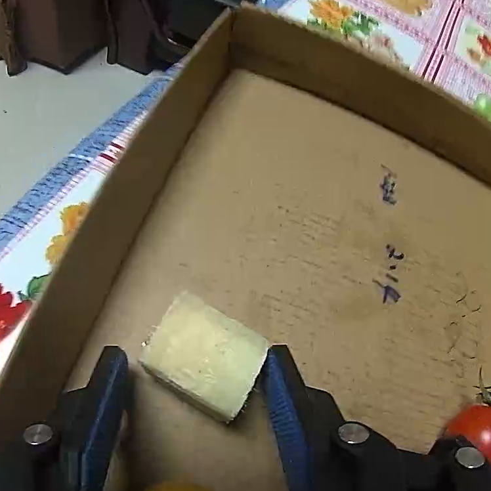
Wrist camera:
Input: For a person facing the camera, which one is on their left, the tomato located at 486,427 or the pale fruit chunk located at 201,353?
Options: the tomato | the pale fruit chunk
Output: the tomato
Input: If the tomato located at 486,427 and the pale fruit chunk were swept rightward together in the camera's view, which of the pale fruit chunk or the tomato located at 486,427 would be at the back, liable to be bumped from behind?
Options: the pale fruit chunk | the tomato
Output: the pale fruit chunk
Input: If the camera were level and pointing due south, would the box located at 329,199 be toward the west or east?
Options: east | west
Output: west
